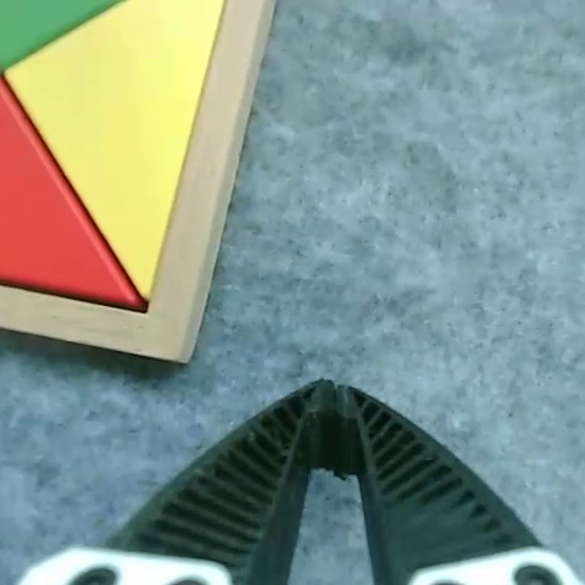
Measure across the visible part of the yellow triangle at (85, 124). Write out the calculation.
Physical size ≈ 4.1 cm
Edges: (26, 109), (185, 149)
Size in pixels = √((185 - 26)² + (149 - 109)²) = 164 px
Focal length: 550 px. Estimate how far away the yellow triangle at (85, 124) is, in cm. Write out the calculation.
Depth = focal length · physical size / size in pixels = 550 · 4.1 / 164 = 13.8 cm
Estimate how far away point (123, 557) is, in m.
0.073
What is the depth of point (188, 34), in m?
0.138
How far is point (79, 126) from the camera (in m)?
0.134
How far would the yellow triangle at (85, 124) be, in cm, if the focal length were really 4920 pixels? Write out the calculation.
Depth = focal length · physical size / size in pixels = 4920 · 4.1 / 164 = 123.0 cm
